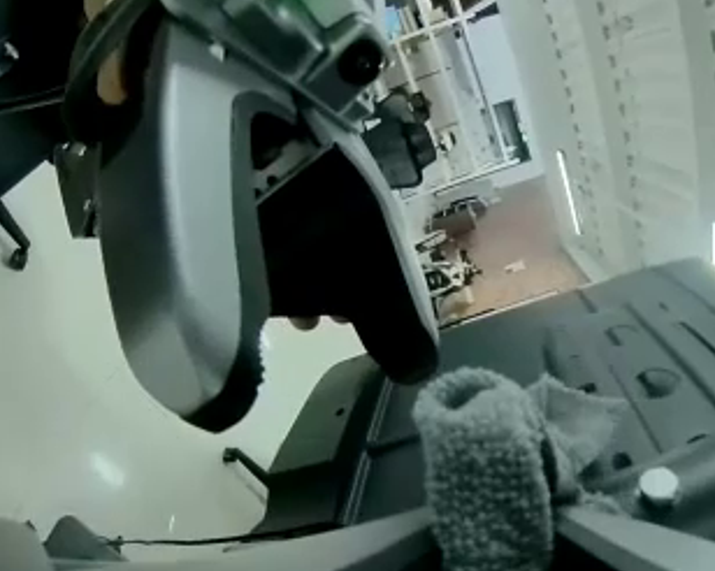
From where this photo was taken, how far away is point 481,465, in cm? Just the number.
6.9
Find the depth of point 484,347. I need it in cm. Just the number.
48.1
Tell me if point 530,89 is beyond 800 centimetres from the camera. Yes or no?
No
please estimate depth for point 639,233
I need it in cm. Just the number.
298.0
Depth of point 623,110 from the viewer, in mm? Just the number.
2554
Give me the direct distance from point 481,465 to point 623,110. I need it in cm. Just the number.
387.4
